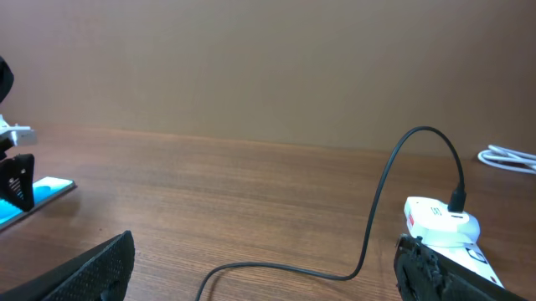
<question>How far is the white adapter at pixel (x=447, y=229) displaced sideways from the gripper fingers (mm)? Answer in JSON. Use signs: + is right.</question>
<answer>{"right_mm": 202}</answer>
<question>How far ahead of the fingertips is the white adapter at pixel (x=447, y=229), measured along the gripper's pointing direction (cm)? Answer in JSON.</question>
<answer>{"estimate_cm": 16.5}</answer>
